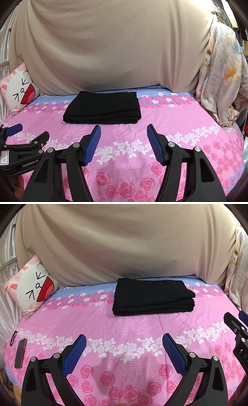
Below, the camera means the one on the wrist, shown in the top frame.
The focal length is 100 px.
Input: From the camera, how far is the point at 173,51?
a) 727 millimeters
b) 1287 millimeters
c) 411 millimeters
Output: c) 411 millimeters
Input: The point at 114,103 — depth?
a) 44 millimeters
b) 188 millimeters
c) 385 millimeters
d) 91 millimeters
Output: c) 385 millimeters
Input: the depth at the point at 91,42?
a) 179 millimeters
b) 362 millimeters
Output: b) 362 millimeters
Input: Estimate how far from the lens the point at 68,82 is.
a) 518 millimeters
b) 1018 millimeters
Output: a) 518 millimeters
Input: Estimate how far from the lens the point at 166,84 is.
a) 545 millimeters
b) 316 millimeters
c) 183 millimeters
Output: a) 545 millimeters
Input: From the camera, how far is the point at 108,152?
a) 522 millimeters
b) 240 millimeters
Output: b) 240 millimeters
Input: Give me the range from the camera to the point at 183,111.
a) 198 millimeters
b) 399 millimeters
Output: b) 399 millimeters
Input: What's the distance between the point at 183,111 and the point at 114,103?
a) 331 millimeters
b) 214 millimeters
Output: a) 331 millimeters
